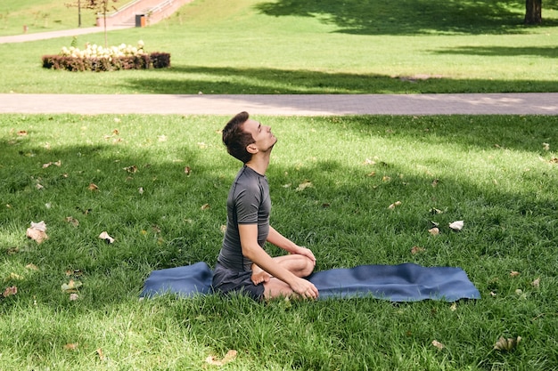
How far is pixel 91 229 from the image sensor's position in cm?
455

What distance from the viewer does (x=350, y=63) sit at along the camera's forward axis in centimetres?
1927

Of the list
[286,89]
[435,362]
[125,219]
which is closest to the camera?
[435,362]

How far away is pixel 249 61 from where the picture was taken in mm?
20594

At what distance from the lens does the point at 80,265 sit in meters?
3.91

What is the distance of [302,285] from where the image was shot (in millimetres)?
3307

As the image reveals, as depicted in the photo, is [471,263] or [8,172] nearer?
[471,263]

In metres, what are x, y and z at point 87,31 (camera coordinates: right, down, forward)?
(-11.48, -9.26, 36.25)

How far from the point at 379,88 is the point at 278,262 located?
10.3 metres

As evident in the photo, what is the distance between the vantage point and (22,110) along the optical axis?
33.9 ft

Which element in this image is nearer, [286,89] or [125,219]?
[125,219]

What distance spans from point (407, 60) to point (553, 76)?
5.81m

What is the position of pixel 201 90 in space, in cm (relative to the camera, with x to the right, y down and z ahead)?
(-174, -213, 1349)

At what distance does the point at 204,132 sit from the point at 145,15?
112ft

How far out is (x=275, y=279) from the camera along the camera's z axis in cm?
344

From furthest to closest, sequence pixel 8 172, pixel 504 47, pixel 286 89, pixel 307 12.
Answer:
pixel 307 12, pixel 504 47, pixel 286 89, pixel 8 172

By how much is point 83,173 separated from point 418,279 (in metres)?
3.81

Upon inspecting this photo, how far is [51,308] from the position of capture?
10.7 ft

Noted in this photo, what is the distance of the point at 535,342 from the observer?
291cm

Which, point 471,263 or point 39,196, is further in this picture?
point 39,196

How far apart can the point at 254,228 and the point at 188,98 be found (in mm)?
9144

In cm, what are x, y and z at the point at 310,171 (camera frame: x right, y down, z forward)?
(33, -15, 626)

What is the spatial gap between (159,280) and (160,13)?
40.9 meters
